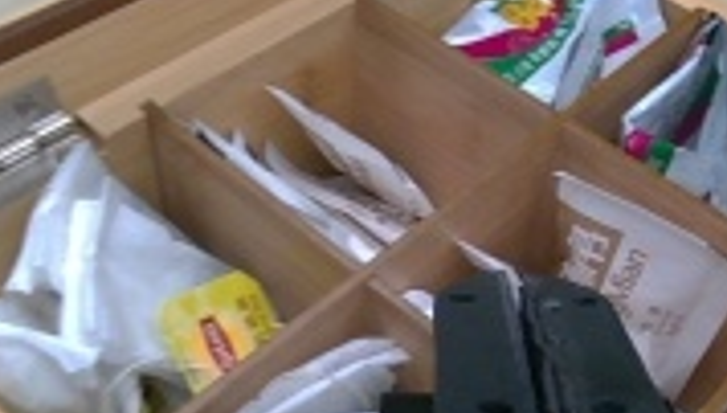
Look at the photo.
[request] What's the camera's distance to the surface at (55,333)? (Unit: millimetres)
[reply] Approximately 178 mm.
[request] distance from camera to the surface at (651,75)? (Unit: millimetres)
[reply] Somewhere near 243 mm.
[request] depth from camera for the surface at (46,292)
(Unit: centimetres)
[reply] The camera is 19.4 cm from the surface at (46,292).
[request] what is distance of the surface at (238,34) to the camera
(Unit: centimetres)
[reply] I'd estimate 23.7 cm.
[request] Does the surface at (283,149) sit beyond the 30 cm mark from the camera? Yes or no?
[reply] No.
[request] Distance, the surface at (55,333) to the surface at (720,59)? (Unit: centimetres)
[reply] Somewhere around 18.5 cm.
